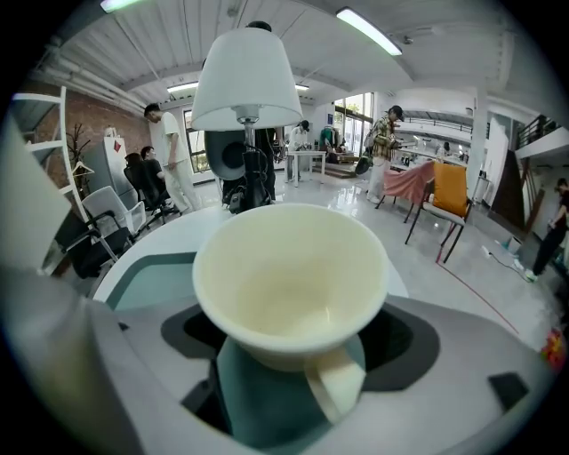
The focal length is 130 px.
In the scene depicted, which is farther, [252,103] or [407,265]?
[407,265]

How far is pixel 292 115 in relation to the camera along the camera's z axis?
0.201m

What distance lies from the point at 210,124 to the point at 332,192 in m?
2.554

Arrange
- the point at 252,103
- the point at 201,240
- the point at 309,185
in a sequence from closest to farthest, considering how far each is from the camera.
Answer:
the point at 252,103, the point at 201,240, the point at 309,185

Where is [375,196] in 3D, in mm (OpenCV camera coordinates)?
(1406, -488, 1920)

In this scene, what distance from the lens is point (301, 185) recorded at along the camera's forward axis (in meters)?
2.971

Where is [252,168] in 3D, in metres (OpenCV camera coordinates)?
(-0.072, -0.120, 0.258)

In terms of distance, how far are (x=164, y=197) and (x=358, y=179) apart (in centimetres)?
429.3

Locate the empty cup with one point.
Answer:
[291, 275]

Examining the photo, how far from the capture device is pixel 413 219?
1513mm

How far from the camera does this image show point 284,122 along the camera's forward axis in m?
0.222

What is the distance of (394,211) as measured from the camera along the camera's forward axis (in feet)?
5.599

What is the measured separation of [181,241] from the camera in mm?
207

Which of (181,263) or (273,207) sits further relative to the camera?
(181,263)

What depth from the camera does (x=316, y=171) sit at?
408.6 centimetres

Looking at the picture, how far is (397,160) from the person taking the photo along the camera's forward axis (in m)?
2.200

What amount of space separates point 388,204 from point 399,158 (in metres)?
1.294

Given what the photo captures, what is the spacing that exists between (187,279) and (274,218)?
14.6 centimetres
